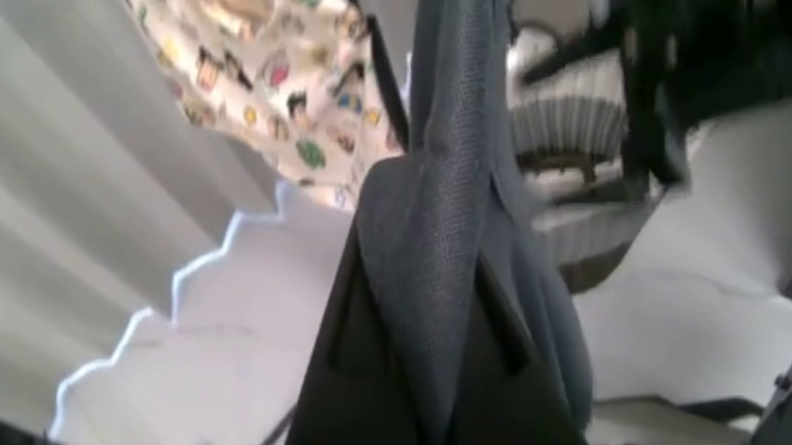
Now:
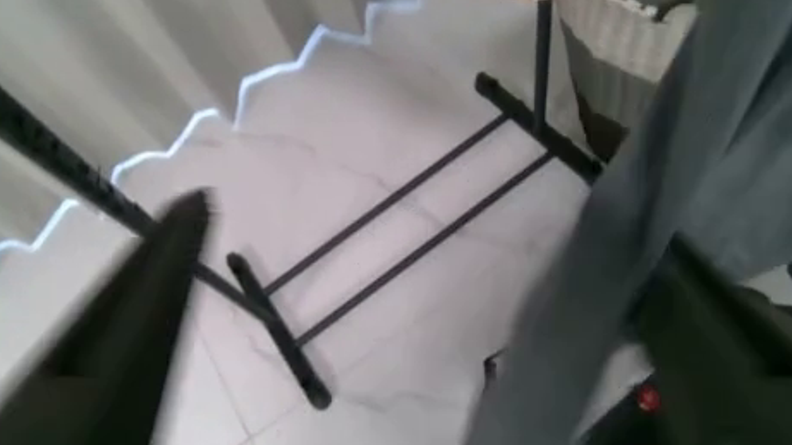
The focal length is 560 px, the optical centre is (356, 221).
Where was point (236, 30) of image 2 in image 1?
[159, 236]
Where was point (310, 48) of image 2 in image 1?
[231, 234]
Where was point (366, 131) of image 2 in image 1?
[297, 303]
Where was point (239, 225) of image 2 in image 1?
[191, 425]
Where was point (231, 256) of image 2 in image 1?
out of view
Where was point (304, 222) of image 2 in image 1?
[255, 405]
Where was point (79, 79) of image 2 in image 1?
[14, 317]
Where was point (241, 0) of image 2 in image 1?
[159, 211]
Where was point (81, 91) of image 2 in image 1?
[17, 327]
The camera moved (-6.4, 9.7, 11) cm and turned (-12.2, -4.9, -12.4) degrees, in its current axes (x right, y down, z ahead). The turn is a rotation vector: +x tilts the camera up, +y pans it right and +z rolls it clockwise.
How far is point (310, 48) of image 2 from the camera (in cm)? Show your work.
Match in image 1: (231, 234)
Lens distortion: small
Corrected for the turn = (231, 234) rotated by (12.2, 4.9, 12.4) degrees = (291, 93)
Disparity in y = 93 − 48 = 45 px
Pixels from centre = 93 − 221 = -128 px
Depth = (focal length × move down − pixels from centre × move ahead) / disparity = (560 × 9.7 − (-128) × 11) / 45 = (5432 − (-1408)) / 45 = 6840 / 45 = 152.0 cm
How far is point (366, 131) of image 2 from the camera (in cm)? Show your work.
Match in image 1: (297, 303)
Lens distortion: small
Corrected for the turn = (297, 303) rotated by (12.2, 4.9, 12.4) degrees = (342, 175)
Disparity in y = 175 − 131 = 44 px
Pixels from centre = 175 − 221 = -46 px
Depth = (focal length × move down − pixels from centre × move ahead) / disparity = (560 × 9.7 − (-46) × 11) / 44 = (5432 − (-506)) / 44 = 5938 / 44 = 135.0 cm
